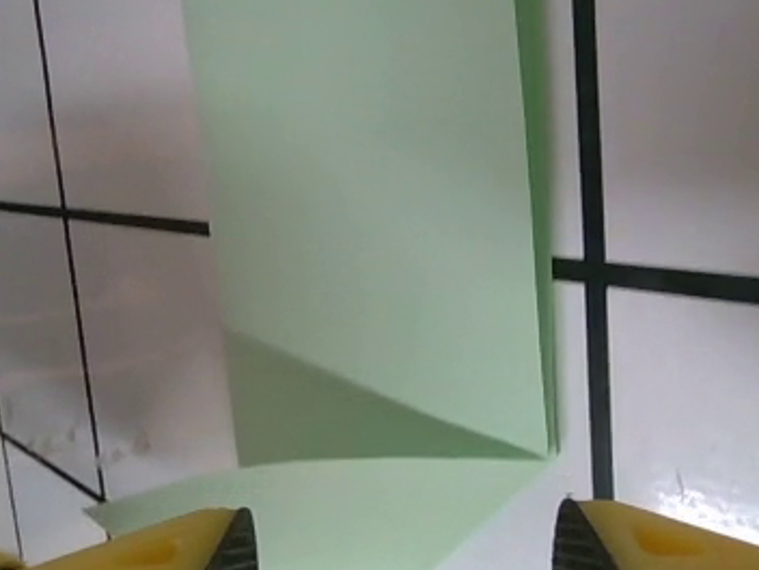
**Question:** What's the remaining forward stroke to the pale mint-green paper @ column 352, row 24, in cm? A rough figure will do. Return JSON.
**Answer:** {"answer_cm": 9}

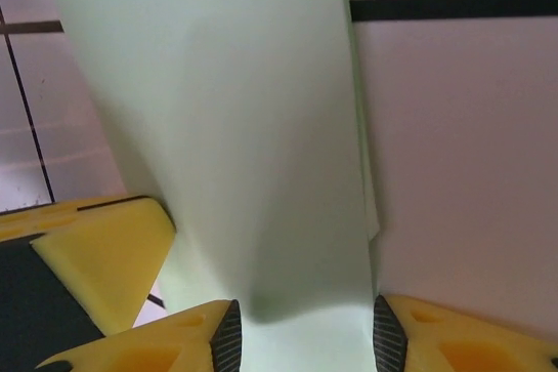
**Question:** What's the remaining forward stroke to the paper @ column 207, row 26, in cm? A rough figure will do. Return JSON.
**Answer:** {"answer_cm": 3}

